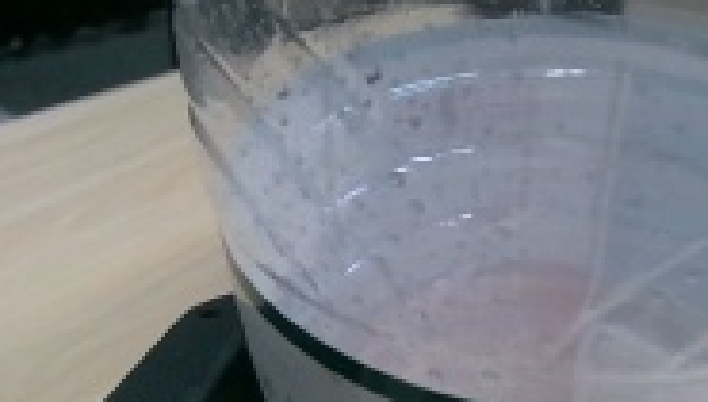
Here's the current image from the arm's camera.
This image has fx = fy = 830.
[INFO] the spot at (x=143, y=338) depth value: 0.303 meters
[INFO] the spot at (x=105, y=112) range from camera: 0.480 meters
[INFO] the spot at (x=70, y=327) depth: 0.308 meters
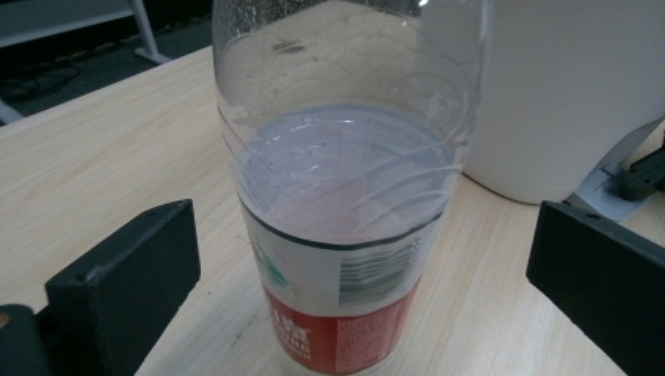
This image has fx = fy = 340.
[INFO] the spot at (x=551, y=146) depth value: 0.230 meters
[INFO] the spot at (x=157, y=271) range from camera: 0.067 meters
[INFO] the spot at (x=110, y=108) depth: 0.345 meters
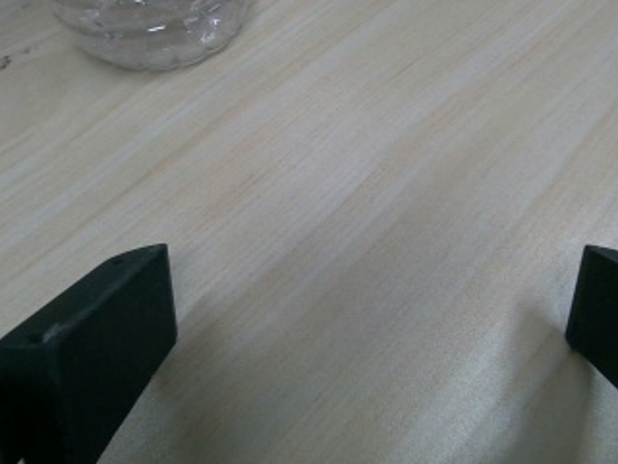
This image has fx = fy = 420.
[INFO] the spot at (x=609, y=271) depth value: 0.072 meters
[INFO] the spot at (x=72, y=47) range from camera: 0.148 meters
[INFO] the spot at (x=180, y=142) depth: 0.127 meters
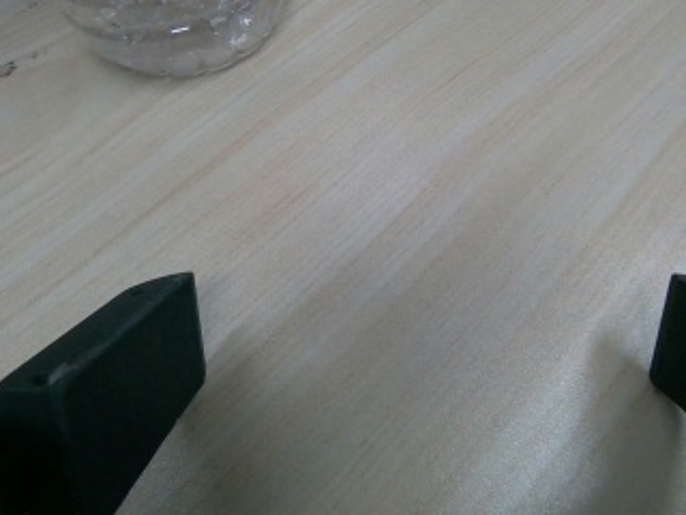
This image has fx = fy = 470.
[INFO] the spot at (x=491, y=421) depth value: 0.090 meters
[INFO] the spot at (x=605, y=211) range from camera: 0.109 meters
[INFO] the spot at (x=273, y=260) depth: 0.111 meters
